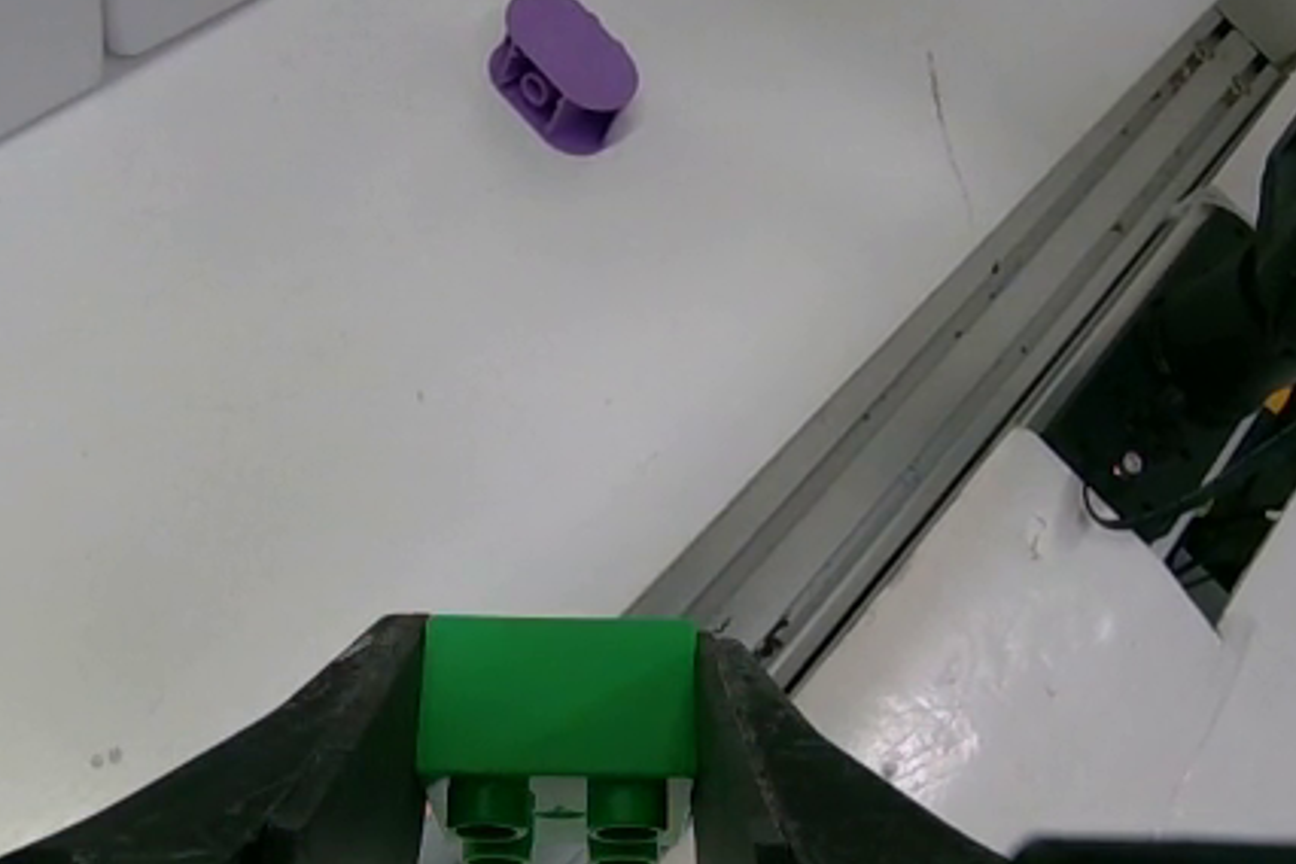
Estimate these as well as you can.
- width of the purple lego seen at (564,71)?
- That'd be about 61 mm.
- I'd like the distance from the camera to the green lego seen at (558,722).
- Roughly 136 mm from the viewpoint.
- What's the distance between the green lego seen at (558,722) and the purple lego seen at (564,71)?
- Around 395 mm, point to point.
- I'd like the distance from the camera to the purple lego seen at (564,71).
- Around 475 mm.
